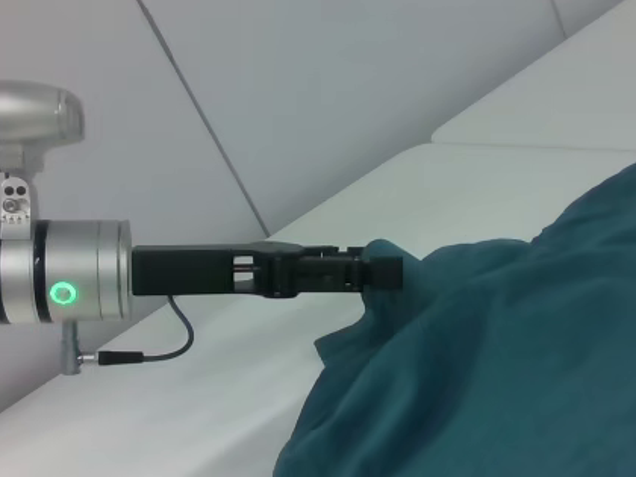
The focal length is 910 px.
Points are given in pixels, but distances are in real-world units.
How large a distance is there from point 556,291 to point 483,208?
18.5cm

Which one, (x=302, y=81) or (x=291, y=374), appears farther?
(x=302, y=81)

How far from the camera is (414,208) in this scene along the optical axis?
2.440ft

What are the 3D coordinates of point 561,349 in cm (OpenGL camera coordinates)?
(12.0, -5.5, -45.1)

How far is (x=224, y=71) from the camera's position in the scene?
85.6cm

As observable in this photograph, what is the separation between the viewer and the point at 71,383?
2.524ft

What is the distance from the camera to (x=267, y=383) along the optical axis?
1.944ft

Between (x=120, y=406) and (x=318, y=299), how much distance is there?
0.166 meters

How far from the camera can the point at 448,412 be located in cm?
44.9

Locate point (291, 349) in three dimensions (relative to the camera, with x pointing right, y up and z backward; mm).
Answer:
(-18, -75, -620)

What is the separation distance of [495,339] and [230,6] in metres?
0.484

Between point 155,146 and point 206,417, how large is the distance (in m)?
0.329

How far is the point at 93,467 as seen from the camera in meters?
0.609

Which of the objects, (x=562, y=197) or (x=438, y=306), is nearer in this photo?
(x=438, y=306)

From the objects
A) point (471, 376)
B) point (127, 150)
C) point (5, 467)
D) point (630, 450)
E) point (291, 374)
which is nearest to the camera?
point (630, 450)

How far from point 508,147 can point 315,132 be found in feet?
0.701

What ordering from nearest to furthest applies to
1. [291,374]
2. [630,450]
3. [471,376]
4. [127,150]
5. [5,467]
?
1. [630,450]
2. [471,376]
3. [291,374]
4. [5,467]
5. [127,150]

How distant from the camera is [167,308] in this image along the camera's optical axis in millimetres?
830

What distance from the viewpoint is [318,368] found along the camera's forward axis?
57.7 centimetres

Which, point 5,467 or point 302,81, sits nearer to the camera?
point 5,467

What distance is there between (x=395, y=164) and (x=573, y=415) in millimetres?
493

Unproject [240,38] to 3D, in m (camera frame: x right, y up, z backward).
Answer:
(-0.072, 0.184, -0.856)

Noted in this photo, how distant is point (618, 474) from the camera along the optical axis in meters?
0.359
